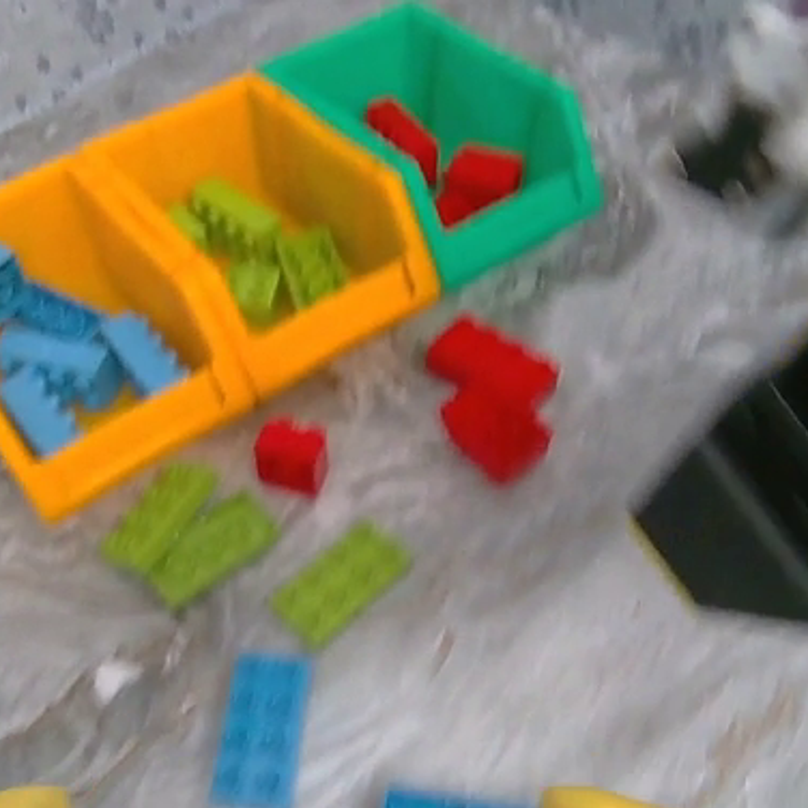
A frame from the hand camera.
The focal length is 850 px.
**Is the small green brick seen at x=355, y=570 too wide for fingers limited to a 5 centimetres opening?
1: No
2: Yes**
1

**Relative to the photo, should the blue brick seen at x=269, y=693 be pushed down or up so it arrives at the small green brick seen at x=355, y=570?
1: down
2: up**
2

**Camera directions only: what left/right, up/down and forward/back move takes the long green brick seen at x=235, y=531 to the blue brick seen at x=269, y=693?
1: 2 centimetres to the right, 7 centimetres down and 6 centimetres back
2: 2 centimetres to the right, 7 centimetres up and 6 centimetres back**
1

